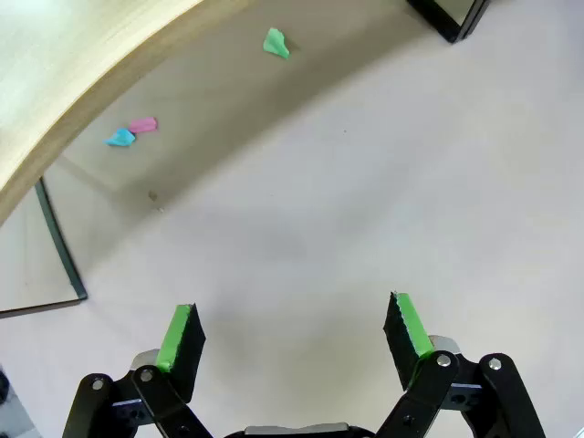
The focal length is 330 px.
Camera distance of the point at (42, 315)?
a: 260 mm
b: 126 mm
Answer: a
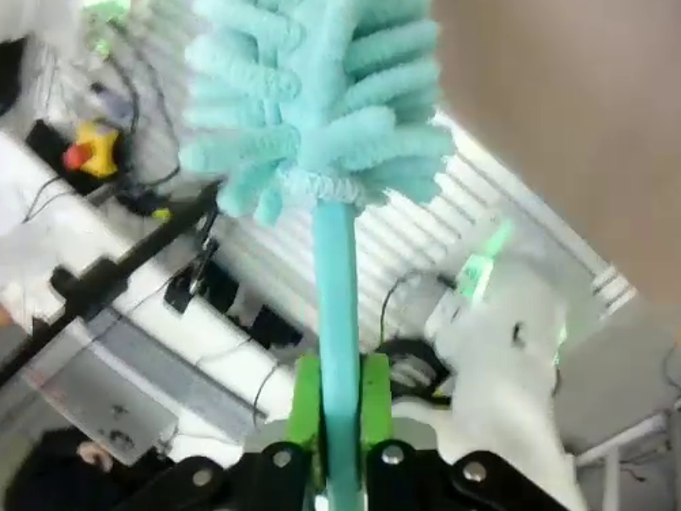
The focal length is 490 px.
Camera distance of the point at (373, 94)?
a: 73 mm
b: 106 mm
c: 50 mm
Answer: b
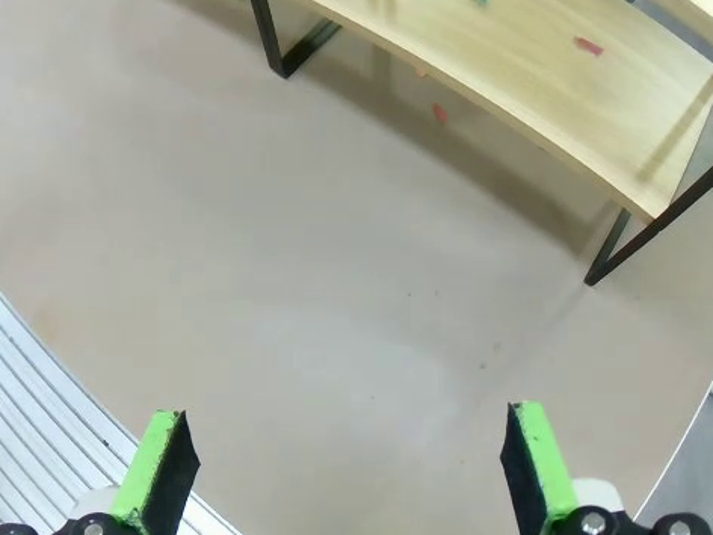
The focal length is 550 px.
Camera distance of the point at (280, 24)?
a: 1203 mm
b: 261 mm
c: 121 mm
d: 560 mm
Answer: d
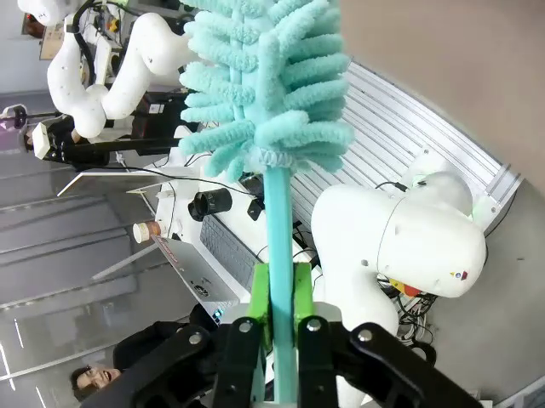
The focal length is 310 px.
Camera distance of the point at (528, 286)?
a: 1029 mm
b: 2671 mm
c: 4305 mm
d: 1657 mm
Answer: a
